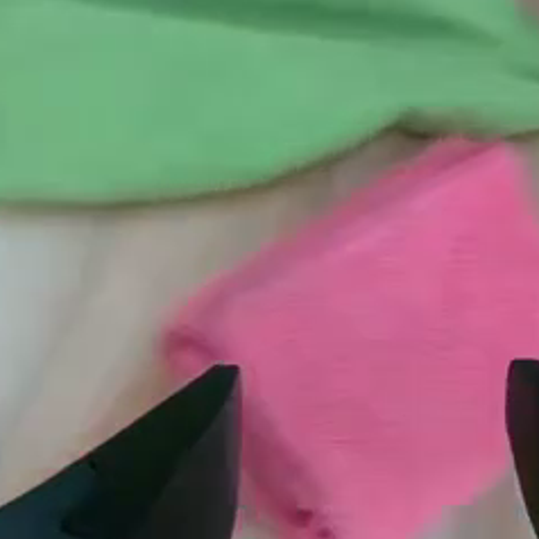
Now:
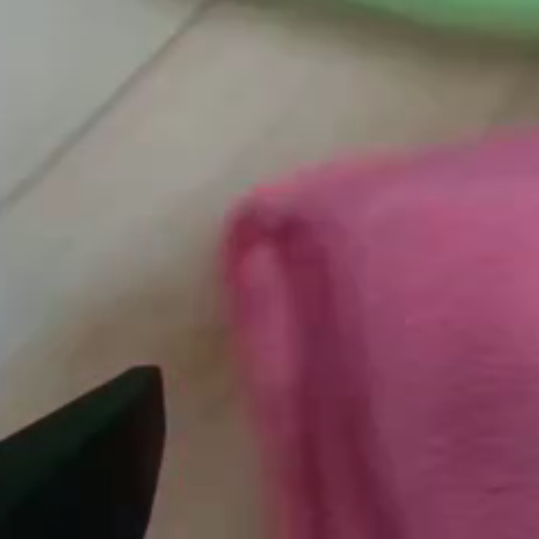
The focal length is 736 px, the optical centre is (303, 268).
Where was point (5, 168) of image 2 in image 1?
[29, 360]
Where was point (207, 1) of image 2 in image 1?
[95, 226]
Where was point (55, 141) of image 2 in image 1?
[49, 335]
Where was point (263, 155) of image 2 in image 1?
[161, 297]
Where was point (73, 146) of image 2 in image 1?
[59, 334]
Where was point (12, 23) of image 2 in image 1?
[1, 281]
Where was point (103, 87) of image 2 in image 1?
[62, 296]
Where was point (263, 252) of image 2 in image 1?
[182, 352]
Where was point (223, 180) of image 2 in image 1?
[145, 319]
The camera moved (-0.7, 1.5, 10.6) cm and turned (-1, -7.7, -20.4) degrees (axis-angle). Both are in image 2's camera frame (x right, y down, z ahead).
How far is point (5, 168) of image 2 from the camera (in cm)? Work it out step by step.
Match in image 1: (29, 360)
Lens distortion: small
With the camera's turn undone = (29, 360) rotated by (1, 7.7, 20.4) degrees = (123, 264)
Shift in x = 123 − 5 = 118 px
Pixels from centre = 123 − 303 = -180 px
Depth = (focal length × move right − pixels from centre × move ahead) ÷ shift = (736 × (-0.7) − (-180) × 10.6) ÷ 118 = (-515.2 − (-1908)) ÷ 118 = 1392.8 ÷ 118 = 11.8 cm
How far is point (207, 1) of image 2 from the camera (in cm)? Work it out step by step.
Match in image 1: (95, 226)
Lens distortion: small
With the camera's turn undone = (95, 226) rotated by (1, 7.7, 20.4) degrees = (225, 164)
Shift in y = 164 − 1 = 163 px
Pixels from centre = 164 − 268 = -104 px
Depth = (focal length × move down − pixels from centre × move ahead) ÷ shift = (736 × 1.5 − (-104) × 10.6) ÷ 163 = (1104 − (-1102.4)) ÷ 163 = 2206.4 ÷ 163 = 13.5 cm
